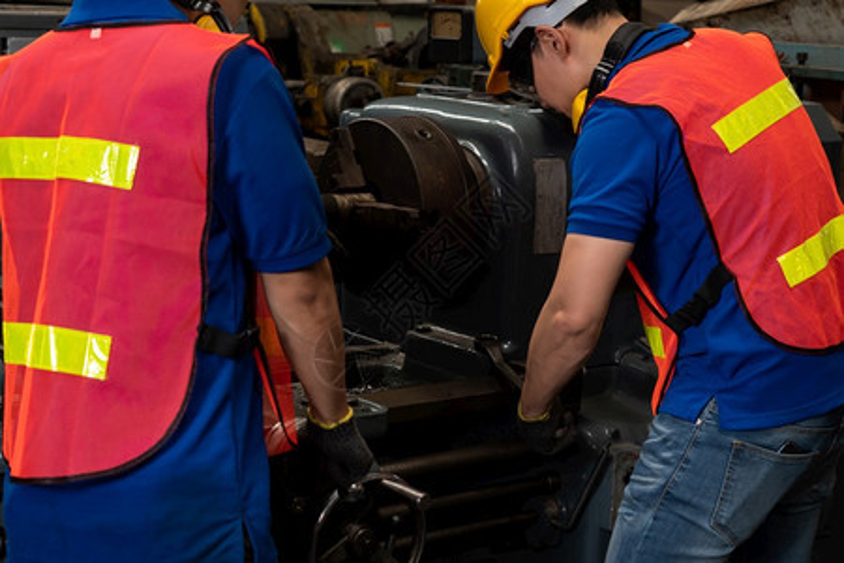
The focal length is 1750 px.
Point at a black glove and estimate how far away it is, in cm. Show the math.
Pixel: (342, 451)
Endpoints: (308, 413), (362, 477)
Size in pixels = √((362 − 308)² + (477 − 413)²) = 84 px
True size ≈ 13.1 cm
Depth = focal length × true size / size in pixels = 1750 × 13.1 / 84 = 272.9 cm
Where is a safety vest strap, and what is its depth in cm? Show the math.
Pixel: (700, 301)
Endpoints: (674, 331), (728, 271)
Size in pixels = √((728 − 674)² + (331 − 271)²) = 81 px
True size ≈ 12.7 cm
Depth = focal length × true size / size in pixels = 1750 × 12.7 / 81 = 274.4 cm
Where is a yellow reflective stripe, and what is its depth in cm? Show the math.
Pixel: (756, 115)
Endpoints: (721, 139), (792, 91)
Size in pixels = √((792 − 721)² + (139 − 91)²) = 86 px
True size ≈ 13.7 cm
Depth = focal length × true size / size in pixels = 1750 × 13.7 / 86 = 278.8 cm
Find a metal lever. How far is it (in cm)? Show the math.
Pixel: (499, 359)
Endpoints: (481, 334), (520, 389)
Size in pixels = √((520 − 481)² + (389 − 334)²) = 67 px
True size ≈ 13.0 cm
Depth = focal length × true size / size in pixels = 1750 × 13.0 / 67 = 339.6 cm
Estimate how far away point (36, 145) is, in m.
2.504
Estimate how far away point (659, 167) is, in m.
2.707
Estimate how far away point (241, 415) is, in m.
2.540
